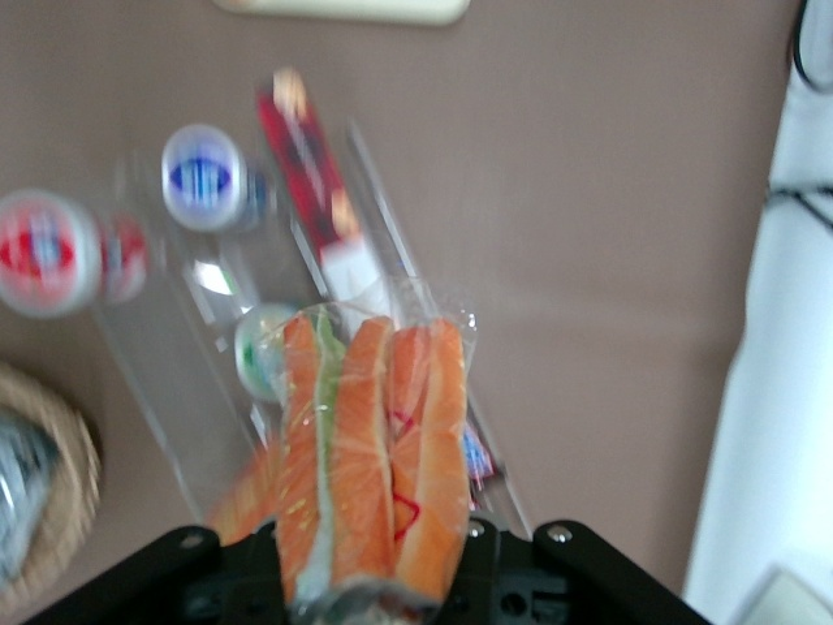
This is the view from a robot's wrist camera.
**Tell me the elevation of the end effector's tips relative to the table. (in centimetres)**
38.3

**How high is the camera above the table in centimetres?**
53.3

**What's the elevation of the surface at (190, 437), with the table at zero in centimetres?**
0.0

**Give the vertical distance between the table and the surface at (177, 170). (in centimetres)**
17.2

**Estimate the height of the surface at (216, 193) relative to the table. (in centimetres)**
16.9

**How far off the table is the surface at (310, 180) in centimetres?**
11.2

